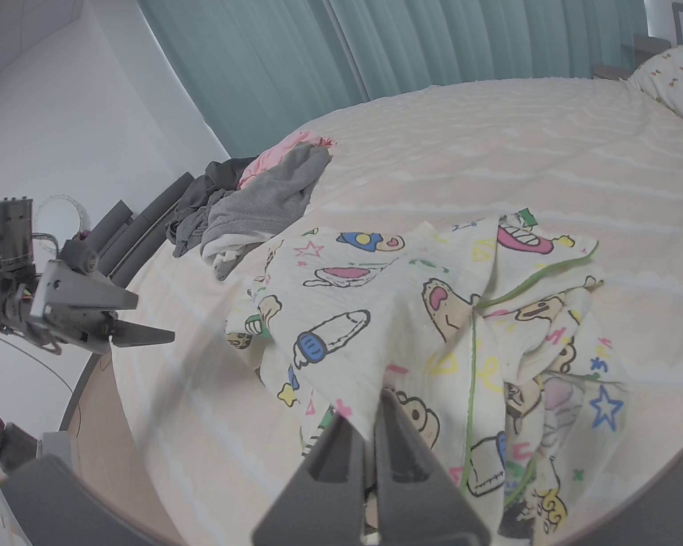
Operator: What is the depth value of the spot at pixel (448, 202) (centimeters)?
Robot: Its depth is about 24.9 centimeters.
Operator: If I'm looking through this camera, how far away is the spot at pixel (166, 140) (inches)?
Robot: Depth: 66.6 inches.
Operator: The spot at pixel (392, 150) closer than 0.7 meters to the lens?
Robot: yep
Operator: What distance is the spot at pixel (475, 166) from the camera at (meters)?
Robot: Its depth is about 0.273 meters.
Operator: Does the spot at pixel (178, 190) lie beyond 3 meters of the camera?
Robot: nope
